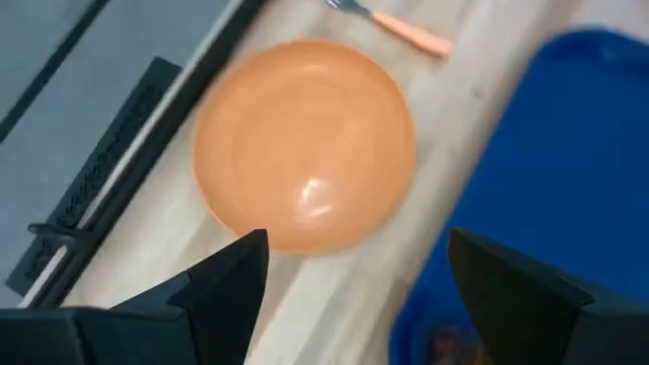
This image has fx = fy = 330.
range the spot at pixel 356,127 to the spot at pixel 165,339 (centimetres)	35.9
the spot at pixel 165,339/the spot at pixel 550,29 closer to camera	spot at pixel 165,339
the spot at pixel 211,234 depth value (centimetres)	38.5
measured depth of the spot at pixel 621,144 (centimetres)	35.4
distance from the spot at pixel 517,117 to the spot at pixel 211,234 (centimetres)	37.6
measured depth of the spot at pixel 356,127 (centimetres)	39.3
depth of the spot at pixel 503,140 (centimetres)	36.4
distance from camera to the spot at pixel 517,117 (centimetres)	36.7
